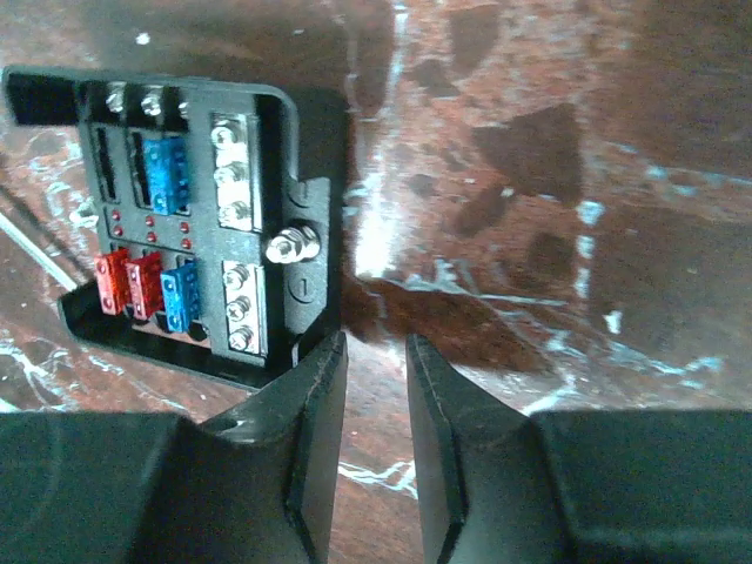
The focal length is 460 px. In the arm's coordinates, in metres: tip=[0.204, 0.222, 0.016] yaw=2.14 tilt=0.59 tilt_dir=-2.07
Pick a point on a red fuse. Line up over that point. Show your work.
Red fuse: at (145, 269)
Where the gripper would land: (368, 331)
Gap right in the image ≈ -0.061 m
Gap up in the image ≈ 0.025 m
Image right, in the arm's axes = (cos(yaw), sin(yaw)) = (cos(2.14), sin(2.14)) = (-0.539, 0.842)
Image up, in the arm's axes = (-sin(yaw), cos(yaw)) = (-0.842, -0.539)
Move = gap right × image right + gap up × image up = -0.061 × (-0.539, 0.842) + 0.025 × (-0.842, -0.539) = (0.012, -0.065) m
New position = tip + move = (0.204, 0.222) + (0.012, -0.065) = (0.216, 0.157) m
Length of the move = √(0.012² + (-0.065)²) = 0.066 m
Lined up before the move (within 0.02 m)? 0.066 ≥ 0.02, so no
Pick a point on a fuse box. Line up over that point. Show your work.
Fuse box: at (215, 179)
Where the gripper would land: (368, 331)
Gap right in the image ≈ -0.033 m
Gap up in the image ≈ 0.053 m
Image right, in the arm's axes = (cos(yaw), sin(yaw)) = (cos(2.14), sin(2.14)) = (-0.539, 0.842)
Image up, in the arm's axes = (-sin(yaw), cos(yaw)) = (-0.842, -0.539)
Move = gap right × image right + gap up × image up = -0.033 × (-0.539, 0.842) + 0.053 × (-0.842, -0.539) = (-0.027, -0.056) m
New position = tip + move = (0.204, 0.222) + (-0.027, -0.056) = (0.177, 0.166) m
Length of the move = √((-0.027)² + (-0.056)²) = 0.062 m
Lined up before the move (within 0.02 m)? 0.062 ≥ 0.02, so no
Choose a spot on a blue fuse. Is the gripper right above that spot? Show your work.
Blue fuse: at (179, 281)
Where the gripper would land: (368, 331)
Gap right in the image ≈ -0.048 m
Gap up in the image ≈ 0.024 m
Image right, in the arm's axes = (cos(yaw), sin(yaw)) = (cos(2.14), sin(2.14)) = (-0.539, 0.842)
Image up, in the arm's axes = (-sin(yaw), cos(yaw)) = (-0.842, -0.539)
Move = gap right × image right + gap up × image up = -0.048 × (-0.539, 0.842) + 0.024 × (-0.842, -0.539) = (0.006, -0.053) m
New position = tip + move = (0.204, 0.222) + (0.006, -0.053) = (0.210, 0.169) m
Length of the move = √(0.006² + (-0.053)²) = 0.053 m
Lined up (within 0.02 m)? 0.053 ≥ 0.02, so no
